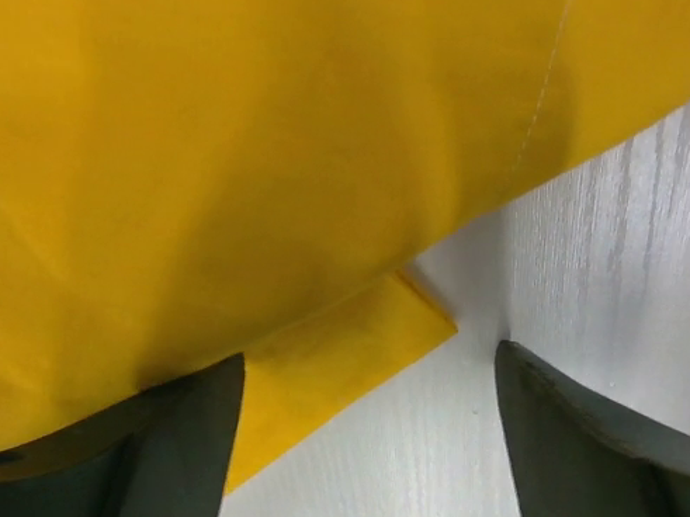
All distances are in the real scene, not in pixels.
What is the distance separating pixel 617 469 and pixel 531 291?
2.35 inches

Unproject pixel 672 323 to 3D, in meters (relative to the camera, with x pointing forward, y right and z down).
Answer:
(0.128, 0.079, 0.016)

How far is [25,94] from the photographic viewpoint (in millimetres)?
123

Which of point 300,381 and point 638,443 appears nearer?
point 638,443

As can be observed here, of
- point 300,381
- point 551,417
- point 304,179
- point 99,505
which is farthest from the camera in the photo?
point 300,381

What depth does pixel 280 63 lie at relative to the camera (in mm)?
113

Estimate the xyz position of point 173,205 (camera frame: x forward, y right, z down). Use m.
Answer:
(0.129, -0.040, -0.012)

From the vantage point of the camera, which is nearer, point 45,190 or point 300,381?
point 45,190

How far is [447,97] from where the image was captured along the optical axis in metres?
0.112

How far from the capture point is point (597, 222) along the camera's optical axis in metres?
0.119

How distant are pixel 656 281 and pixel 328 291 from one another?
0.077 metres

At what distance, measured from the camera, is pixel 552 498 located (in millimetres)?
100

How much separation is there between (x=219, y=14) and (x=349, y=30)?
26 millimetres

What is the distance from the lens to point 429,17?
10.6 cm

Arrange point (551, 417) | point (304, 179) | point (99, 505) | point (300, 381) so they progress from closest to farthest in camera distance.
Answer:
point (99, 505), point (551, 417), point (304, 179), point (300, 381)

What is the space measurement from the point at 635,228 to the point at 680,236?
1.0 cm

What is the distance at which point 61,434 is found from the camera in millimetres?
87

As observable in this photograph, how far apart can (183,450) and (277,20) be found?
8.5 centimetres

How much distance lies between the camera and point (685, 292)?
12.4 centimetres

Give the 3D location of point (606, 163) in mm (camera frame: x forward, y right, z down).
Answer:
(113, 55, -20)

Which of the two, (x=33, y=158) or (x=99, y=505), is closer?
(x=99, y=505)

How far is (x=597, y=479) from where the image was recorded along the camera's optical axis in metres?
0.080
